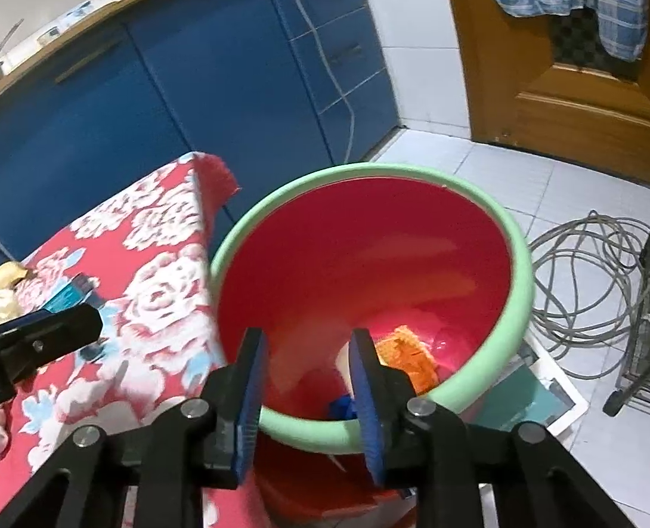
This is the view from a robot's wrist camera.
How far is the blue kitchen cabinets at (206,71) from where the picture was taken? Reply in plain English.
From where the picture was taken, the blue kitchen cabinets at (206,71) are about 71.1cm away.

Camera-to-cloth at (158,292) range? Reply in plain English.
From the viewpoint of this photo, the cloth at (158,292) is 27.2cm away.

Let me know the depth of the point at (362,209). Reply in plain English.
The distance from the camera to the point at (362,209) is 35.0cm.

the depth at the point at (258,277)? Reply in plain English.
The point at (258,277) has a depth from the camera of 33.9cm.

